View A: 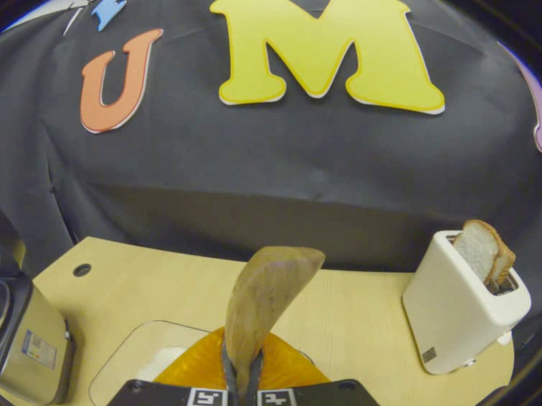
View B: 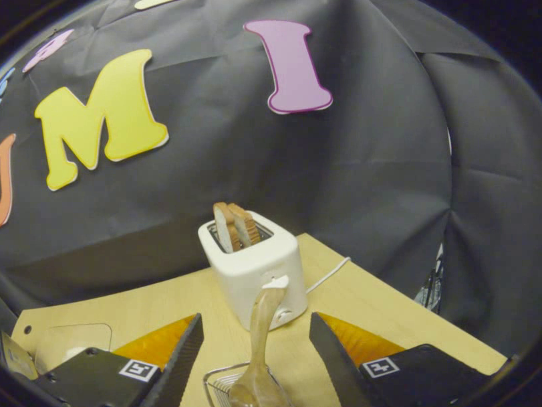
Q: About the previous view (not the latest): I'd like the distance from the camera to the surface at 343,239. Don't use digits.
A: Forty-two centimetres.
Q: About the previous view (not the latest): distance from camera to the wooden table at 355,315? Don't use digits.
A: Thirty-three centimetres.
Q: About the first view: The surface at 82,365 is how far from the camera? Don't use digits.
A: Seventeen centimetres.
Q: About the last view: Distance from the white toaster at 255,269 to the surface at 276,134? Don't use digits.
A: Thirty-two centimetres.
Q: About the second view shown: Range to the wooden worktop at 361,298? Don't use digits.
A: Thirty-three centimetres.
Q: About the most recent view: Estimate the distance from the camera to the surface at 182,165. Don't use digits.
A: Forty-one centimetres.
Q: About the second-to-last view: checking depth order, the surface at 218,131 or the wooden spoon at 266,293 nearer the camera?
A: The wooden spoon at 266,293.
